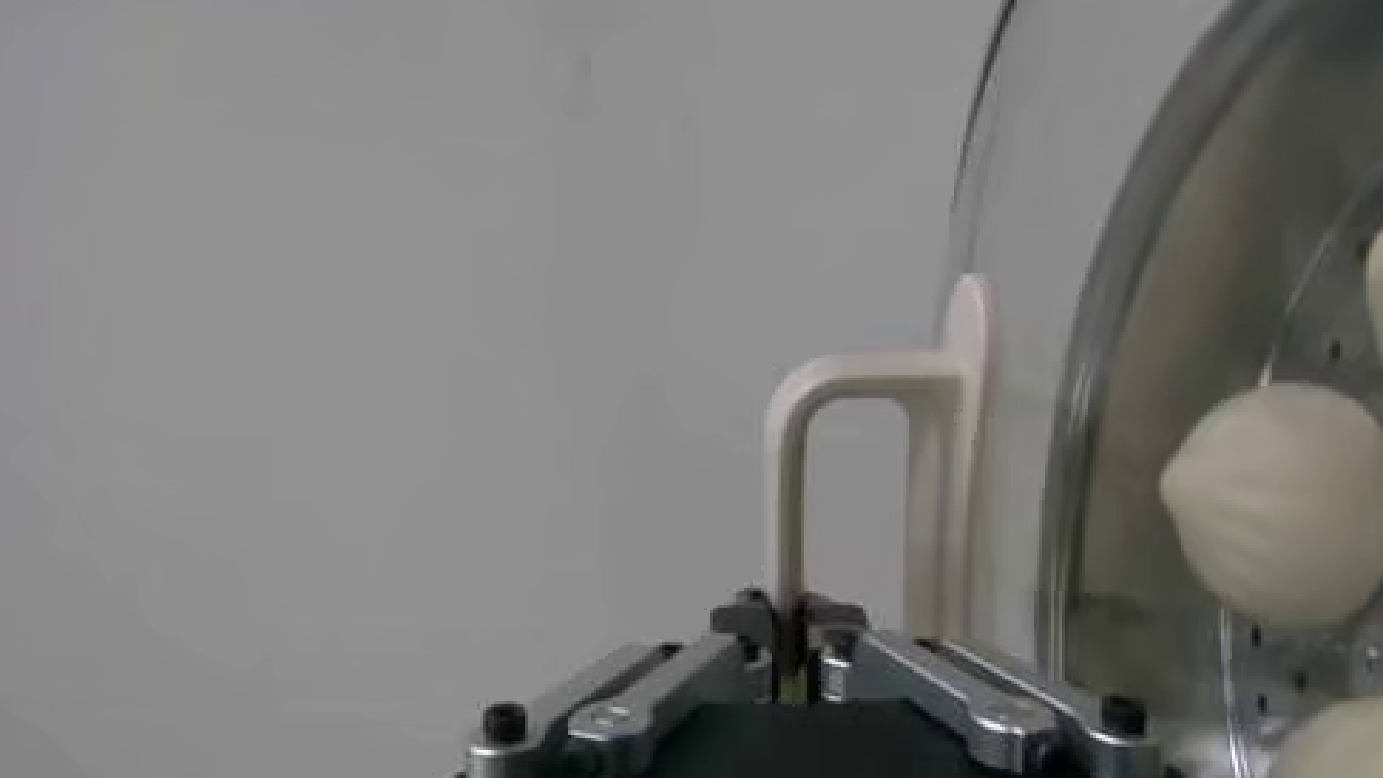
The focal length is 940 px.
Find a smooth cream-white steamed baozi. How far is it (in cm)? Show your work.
Pixel: (1285, 501)
Endpoints: (1248, 390), (1325, 622)
Size in the image = √((1325 - 1248)² + (622 - 390)²) = 244 px
Physical size ≈ 7.5 cm
Depth = focal length · physical size / size in the image = 940 · 7.5 / 244 = 28.9 cm
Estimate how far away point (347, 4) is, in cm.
52.4
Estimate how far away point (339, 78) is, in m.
0.529
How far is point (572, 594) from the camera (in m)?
0.579
